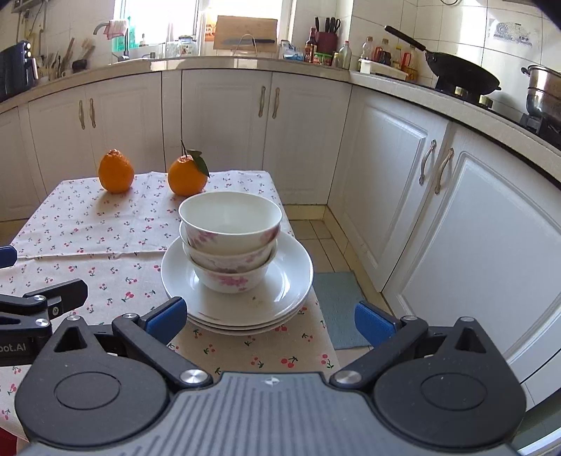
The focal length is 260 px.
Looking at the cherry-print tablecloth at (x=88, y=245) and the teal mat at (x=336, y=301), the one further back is the teal mat.
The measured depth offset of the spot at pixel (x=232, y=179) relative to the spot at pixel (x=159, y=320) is 48.9 centimeters.
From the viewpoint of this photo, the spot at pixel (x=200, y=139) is 108.1 centimeters away.
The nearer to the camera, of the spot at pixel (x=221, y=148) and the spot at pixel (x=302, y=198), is the spot at pixel (x=221, y=148).
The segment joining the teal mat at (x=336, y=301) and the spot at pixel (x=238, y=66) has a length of 104.1 centimeters.
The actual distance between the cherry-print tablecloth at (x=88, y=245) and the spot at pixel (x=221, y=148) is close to 88.3 centimeters.
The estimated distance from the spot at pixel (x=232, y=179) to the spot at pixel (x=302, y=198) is 83.7 centimeters.
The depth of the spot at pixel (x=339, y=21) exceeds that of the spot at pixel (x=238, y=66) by 20.8 centimeters.
